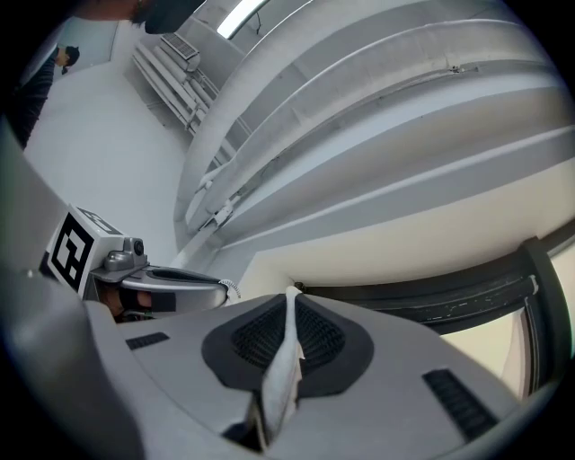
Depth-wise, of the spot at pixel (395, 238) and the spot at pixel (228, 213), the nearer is the spot at pixel (395, 238).
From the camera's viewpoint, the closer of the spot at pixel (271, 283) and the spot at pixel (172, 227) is the spot at pixel (271, 283).
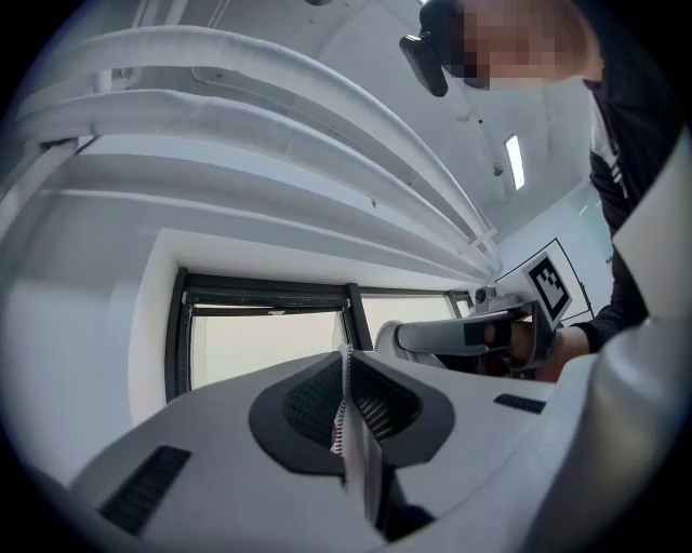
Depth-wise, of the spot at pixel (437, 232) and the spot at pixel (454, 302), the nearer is the spot at pixel (437, 232).
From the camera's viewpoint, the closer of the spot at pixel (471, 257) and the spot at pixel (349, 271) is the spot at pixel (349, 271).
